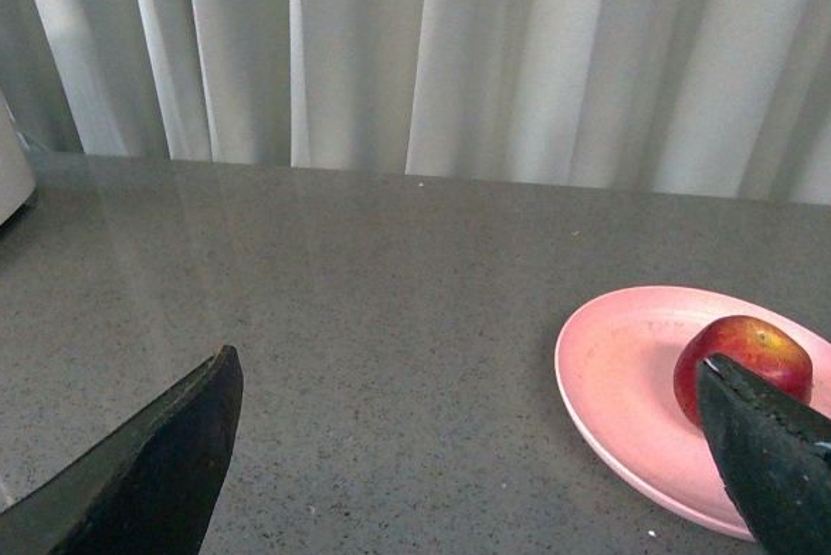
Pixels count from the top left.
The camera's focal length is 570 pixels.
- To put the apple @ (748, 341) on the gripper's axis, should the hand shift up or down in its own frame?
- For pointing at the apple @ (748, 341), the required vertical shift in the gripper's own frame is down.
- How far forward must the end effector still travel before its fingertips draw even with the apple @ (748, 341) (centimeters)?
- Estimated 20.6 cm.
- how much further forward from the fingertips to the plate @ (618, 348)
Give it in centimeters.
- 28.1 cm in the pointing direction.
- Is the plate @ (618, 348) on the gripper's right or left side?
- From what I can see, right.
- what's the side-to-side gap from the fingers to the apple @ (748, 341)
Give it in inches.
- 8.2 in to the right, more or less.
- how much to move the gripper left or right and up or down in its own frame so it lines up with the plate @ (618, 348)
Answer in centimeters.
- Shift 16.0 cm to the right and 22.9 cm down.
